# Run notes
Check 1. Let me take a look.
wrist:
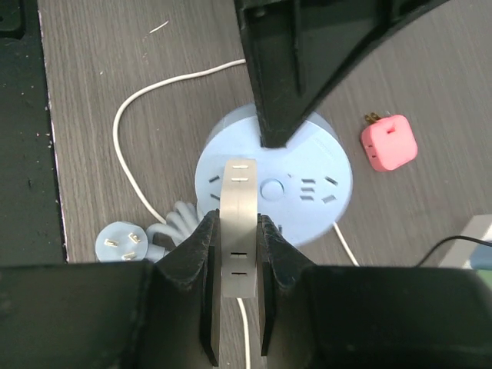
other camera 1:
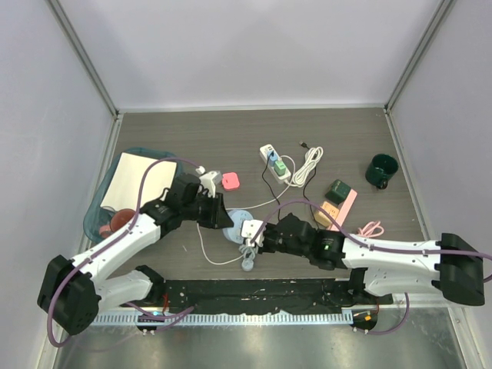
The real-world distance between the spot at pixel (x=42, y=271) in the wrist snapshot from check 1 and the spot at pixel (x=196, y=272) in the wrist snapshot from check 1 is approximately 0.043 m.
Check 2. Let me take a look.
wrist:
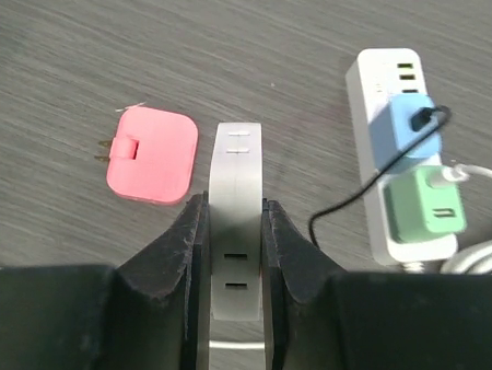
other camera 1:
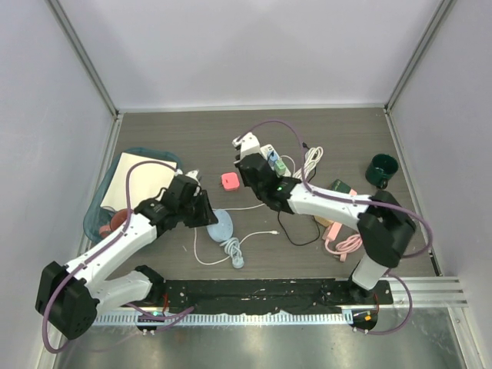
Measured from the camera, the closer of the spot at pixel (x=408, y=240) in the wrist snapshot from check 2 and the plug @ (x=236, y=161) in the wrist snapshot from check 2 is the plug @ (x=236, y=161) in the wrist snapshot from check 2.
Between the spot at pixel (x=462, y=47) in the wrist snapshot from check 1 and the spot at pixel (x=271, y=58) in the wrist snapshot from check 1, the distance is 0.484 m.
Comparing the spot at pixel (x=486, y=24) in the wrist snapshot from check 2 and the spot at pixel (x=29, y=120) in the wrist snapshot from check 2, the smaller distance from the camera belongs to the spot at pixel (x=29, y=120) in the wrist snapshot from check 2.
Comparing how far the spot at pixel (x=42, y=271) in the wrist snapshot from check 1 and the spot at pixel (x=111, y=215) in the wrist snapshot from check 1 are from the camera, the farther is the spot at pixel (x=111, y=215) in the wrist snapshot from check 1.
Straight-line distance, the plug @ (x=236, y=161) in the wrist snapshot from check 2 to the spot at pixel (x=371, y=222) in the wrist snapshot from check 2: 0.198 m.
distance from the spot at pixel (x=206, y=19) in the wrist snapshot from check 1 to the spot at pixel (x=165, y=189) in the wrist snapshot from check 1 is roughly 0.187 m
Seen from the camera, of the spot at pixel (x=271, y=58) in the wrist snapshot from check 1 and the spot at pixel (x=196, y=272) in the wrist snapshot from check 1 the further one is the spot at pixel (x=271, y=58) in the wrist snapshot from check 1.
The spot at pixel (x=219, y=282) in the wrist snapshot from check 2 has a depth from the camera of 0.143 m.
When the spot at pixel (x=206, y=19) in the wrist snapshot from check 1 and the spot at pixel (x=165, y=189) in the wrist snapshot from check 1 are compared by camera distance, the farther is the spot at pixel (x=206, y=19) in the wrist snapshot from check 1.
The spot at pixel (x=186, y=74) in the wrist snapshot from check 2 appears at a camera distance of 0.334 m.
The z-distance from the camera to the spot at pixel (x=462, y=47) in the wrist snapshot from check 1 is 0.464 m.
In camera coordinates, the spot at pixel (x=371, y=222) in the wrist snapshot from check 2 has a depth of 0.311 m.
